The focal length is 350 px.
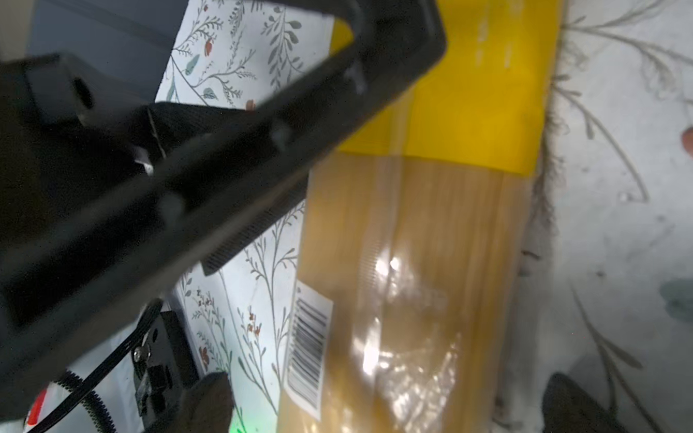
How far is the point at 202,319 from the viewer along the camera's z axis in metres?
0.244

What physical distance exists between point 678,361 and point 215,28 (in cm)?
29.8

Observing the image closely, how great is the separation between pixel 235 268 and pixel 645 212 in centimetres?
20.0

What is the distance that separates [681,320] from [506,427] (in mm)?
56

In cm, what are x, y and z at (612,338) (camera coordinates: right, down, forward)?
(7.1, 3.0, 8.6)

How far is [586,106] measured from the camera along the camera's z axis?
0.091 m

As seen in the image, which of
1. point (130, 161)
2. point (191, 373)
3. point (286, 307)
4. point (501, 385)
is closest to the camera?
point (501, 385)

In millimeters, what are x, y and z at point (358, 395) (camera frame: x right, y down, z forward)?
(4, 46, 99)

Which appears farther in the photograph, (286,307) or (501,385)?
(286,307)

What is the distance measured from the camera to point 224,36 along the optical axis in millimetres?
245

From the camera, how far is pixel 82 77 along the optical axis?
0.102 metres

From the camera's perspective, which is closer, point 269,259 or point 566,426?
point 566,426

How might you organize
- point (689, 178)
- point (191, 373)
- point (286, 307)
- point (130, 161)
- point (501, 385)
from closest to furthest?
1. point (689, 178)
2. point (501, 385)
3. point (130, 161)
4. point (286, 307)
5. point (191, 373)

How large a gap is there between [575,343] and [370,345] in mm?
57

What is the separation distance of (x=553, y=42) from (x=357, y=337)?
9.6cm

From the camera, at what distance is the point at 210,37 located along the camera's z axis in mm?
261

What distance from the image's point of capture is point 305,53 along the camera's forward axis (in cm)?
18.3

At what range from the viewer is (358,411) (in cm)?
9.9

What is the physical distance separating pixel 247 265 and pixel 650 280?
0.186 metres

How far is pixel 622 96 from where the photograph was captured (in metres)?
0.085

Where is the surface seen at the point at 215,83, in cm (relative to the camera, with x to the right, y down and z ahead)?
(-9.0, -8.8, 25.0)

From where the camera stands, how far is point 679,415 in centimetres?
7.7

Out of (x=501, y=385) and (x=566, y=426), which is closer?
(x=566, y=426)
